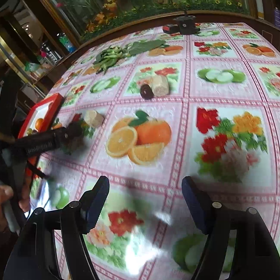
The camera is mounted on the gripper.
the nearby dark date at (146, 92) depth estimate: 18.5 cm
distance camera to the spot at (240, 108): 13.1 cm
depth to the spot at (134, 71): 25.6 cm
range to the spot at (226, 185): 10.2 cm
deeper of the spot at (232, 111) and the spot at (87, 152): the spot at (87, 152)
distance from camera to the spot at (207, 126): 14.0 cm
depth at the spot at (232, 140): 12.0 cm
